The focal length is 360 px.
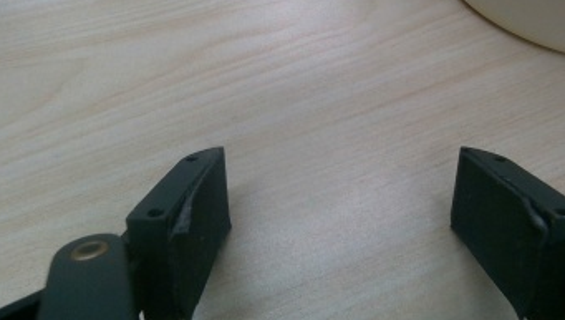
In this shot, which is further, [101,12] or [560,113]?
[101,12]

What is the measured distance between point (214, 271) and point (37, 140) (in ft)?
0.261

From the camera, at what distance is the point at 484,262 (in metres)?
0.079

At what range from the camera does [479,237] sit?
8.1cm

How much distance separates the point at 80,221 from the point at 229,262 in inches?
1.90

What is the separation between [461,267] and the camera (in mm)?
101

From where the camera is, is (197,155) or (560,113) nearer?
(197,155)

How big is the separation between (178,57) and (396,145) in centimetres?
9.1

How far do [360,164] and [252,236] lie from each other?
4.2 centimetres

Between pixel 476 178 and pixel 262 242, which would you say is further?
pixel 262 242

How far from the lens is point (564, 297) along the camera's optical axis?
65mm

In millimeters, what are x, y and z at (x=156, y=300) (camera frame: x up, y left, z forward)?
(-26, 23, 69)

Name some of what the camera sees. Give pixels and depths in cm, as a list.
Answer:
- tabletop [204, 50]: 14.6 cm

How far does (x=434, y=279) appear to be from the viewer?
10.0 centimetres

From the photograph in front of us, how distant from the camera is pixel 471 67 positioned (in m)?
0.136

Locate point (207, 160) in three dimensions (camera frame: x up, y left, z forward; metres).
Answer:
(0.000, 0.017, 0.086)

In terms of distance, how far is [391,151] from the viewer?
0.120 metres

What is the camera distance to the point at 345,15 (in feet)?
0.500
